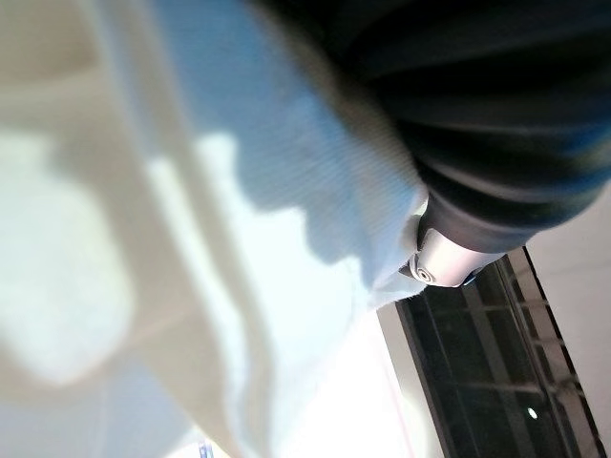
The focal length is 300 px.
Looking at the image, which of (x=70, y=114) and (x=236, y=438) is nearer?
(x=70, y=114)

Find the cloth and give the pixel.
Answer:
[240, 238]

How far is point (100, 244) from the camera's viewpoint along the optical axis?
2.57 inches

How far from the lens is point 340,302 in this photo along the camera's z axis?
7.3cm

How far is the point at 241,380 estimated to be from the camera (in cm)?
7.2

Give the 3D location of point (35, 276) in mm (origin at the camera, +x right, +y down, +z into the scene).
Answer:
(-58, 7, 62)

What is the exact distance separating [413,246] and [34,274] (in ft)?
0.304

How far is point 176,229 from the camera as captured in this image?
0.061 m

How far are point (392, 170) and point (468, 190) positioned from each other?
1.6cm

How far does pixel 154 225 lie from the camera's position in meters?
0.063

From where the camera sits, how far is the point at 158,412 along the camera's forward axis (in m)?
0.079

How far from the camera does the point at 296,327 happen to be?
0.224 ft

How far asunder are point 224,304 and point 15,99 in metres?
0.058

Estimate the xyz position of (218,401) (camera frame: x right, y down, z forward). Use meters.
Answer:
(-0.024, 0.040, 0.076)

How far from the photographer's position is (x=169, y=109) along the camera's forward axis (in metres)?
0.054

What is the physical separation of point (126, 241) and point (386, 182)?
0.058 meters

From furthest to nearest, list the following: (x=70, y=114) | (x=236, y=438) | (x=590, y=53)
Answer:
(x=236, y=438), (x=70, y=114), (x=590, y=53)

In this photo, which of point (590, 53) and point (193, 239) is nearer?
point (590, 53)
